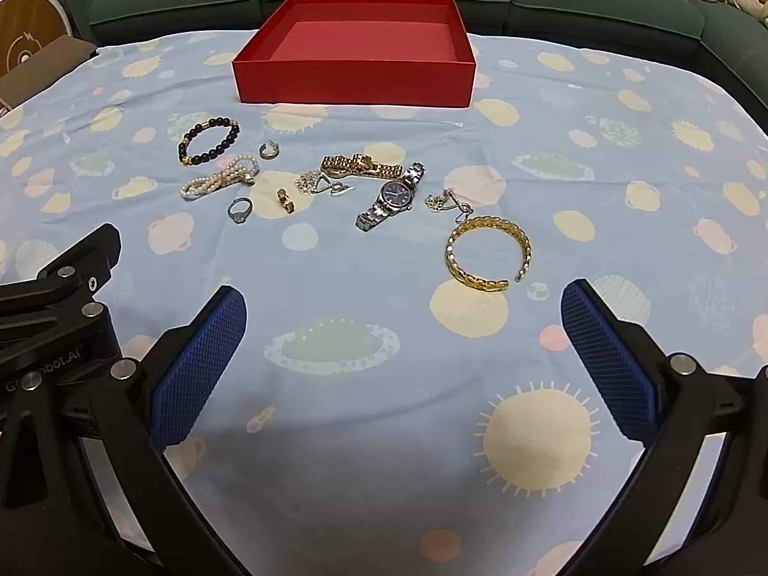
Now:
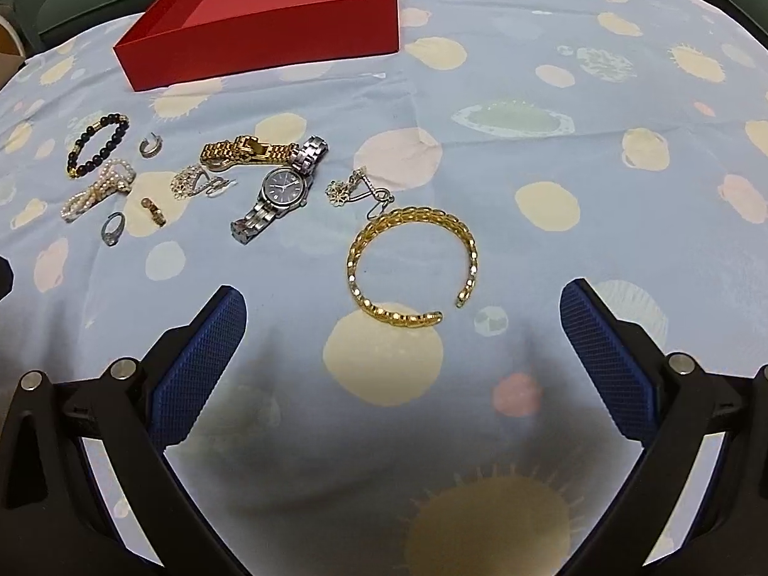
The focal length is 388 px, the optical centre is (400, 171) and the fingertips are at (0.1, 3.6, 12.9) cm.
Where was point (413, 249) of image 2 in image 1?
[487, 244]
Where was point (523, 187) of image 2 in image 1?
[559, 212]
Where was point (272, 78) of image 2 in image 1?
[370, 113]
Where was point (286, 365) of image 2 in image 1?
[402, 311]
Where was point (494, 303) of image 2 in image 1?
[540, 281]
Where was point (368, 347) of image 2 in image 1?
[460, 301]
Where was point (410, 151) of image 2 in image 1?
[483, 181]
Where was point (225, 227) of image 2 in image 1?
[349, 217]
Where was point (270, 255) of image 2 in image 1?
[386, 240]
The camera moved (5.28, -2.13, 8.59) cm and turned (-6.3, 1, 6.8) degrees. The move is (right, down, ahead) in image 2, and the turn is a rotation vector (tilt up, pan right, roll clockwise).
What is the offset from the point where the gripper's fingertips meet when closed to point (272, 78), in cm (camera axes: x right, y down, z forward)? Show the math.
Same point in image 1: (370, 113)
Lens distortion: too large to triangulate
Depth ≈ 27.2 cm
Right of the camera ≈ -9.5 cm
Down from the camera ≈ -6.9 cm
From the fingertips = (right, down, depth) − fingertips = (-9.5, -6.9, 27.2) − (0.1, 3.6, 12.9) = (-9.6, -10.5, 14.3) cm
Is that point where the fingertips would close? no
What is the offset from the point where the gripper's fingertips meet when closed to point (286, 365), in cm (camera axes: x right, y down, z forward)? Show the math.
Same point in image 1: (402, 311)
Lens distortion: too large to triangulate
Depth ≈ 13.9 cm
Right of the camera ≈ -4.7 cm
Down from the camera ≈ 7.9 cm
From the fingertips = (right, down, depth) − fingertips = (-4.7, 7.9, 13.9) − (0.1, 3.6, 12.9) = (-4.8, 4.3, 1.0) cm
Is that point where the fingertips would close? no
